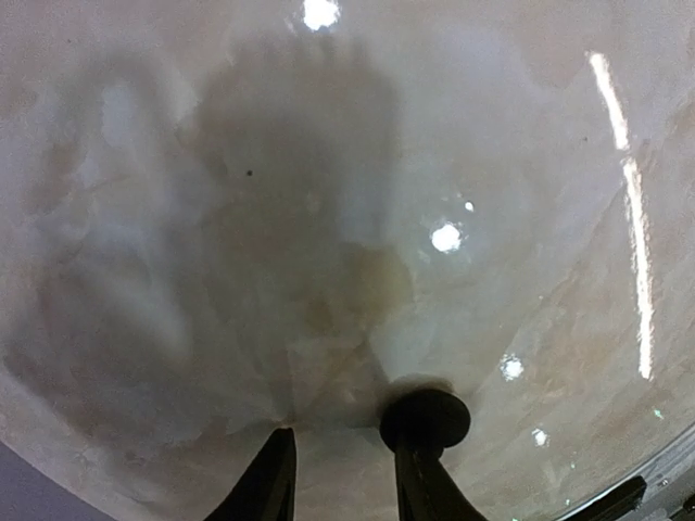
In terms of distance to the camera, which is greater: pixel (269, 159) or pixel (88, 424)? Answer: Pixel (88, 424).
Let me know the depth of pixel (252, 195). Answer in centimeters. Answer: 7 cm.
What's the range from the camera to pixel (339, 100)? Answer in centimeters. Answer: 6 cm.
Tell me how far into the scene pixel (95, 391) sits, measured from the camera. Answer in centimeters. Answer: 9 cm.
So how far away from us is pixel (102, 294) in this picture? Answer in centimeters. Answer: 8 cm.
Pixel (490, 185) closer than 4 cm to the lens? Answer: No.
